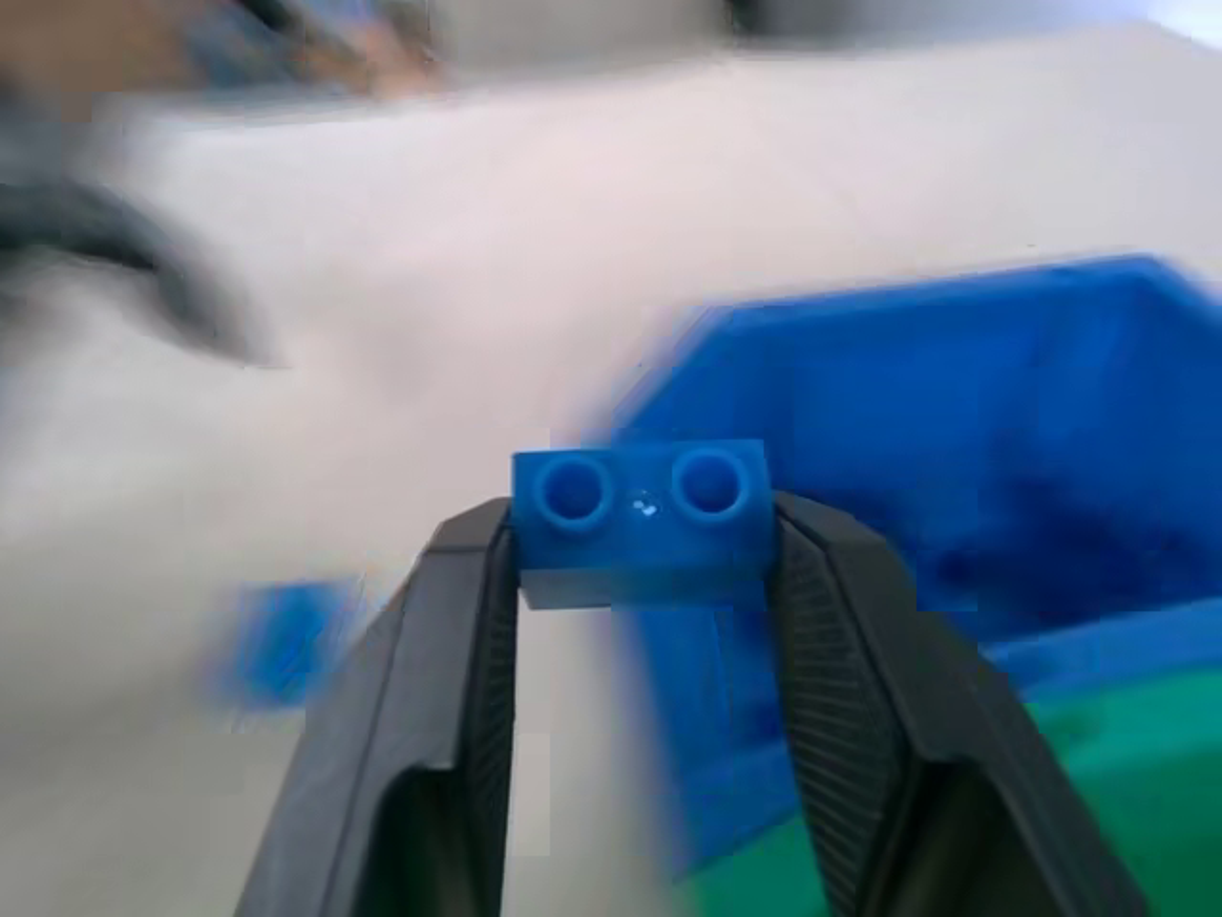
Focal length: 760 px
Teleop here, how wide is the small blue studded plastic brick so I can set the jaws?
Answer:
Approximately 3.1 cm
